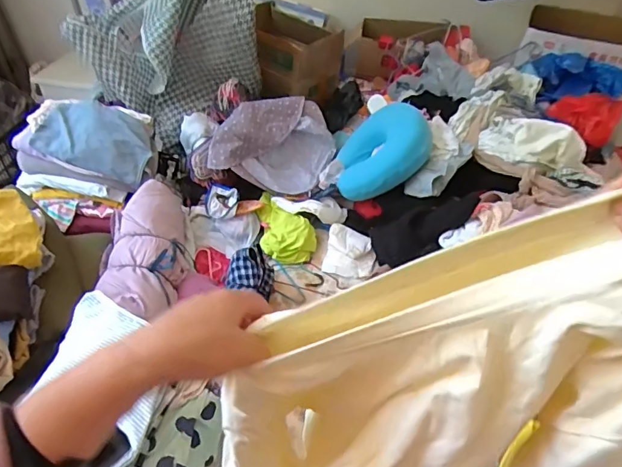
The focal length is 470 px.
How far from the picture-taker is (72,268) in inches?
40.04

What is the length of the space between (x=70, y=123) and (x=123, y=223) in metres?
0.340

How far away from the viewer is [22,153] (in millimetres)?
1146

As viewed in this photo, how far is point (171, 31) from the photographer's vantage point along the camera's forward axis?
1.252m

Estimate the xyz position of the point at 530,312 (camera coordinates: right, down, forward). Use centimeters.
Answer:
(12.3, 4.5, 27.4)

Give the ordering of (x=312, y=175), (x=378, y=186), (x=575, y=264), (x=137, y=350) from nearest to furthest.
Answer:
(x=575, y=264) < (x=137, y=350) < (x=378, y=186) < (x=312, y=175)

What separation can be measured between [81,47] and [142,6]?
211mm

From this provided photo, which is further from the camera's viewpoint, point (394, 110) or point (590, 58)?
point (590, 58)

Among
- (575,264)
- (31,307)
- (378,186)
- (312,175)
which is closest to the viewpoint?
(575,264)

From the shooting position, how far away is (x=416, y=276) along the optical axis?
1.018 feet

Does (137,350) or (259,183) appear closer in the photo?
(137,350)

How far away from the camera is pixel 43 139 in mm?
1132

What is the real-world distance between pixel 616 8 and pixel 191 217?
4.776 feet

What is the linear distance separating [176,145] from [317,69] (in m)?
0.518

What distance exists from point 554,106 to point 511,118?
0.220 m

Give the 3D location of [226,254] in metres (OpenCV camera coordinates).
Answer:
(-0.212, 0.053, 1.158)

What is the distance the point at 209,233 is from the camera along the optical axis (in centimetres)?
120.0

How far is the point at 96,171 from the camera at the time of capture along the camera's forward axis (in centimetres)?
114.1

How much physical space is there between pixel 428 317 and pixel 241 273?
74.5 cm

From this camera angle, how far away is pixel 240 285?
1.000 meters

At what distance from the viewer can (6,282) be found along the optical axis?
0.748m

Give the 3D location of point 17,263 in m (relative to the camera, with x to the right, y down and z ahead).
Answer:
(-0.540, 0.054, 0.824)

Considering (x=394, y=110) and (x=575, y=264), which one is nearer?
(x=575, y=264)
